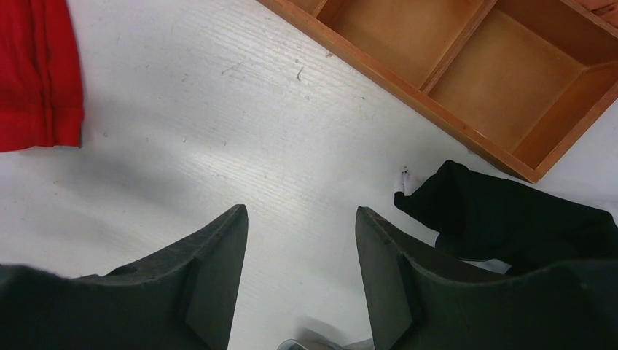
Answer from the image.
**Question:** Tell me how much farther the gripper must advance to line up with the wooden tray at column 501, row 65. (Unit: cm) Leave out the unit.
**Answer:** 12.3

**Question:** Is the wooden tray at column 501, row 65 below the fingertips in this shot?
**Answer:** no

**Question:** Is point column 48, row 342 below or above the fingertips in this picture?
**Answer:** below

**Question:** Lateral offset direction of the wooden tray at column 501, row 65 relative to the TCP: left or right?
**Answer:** right

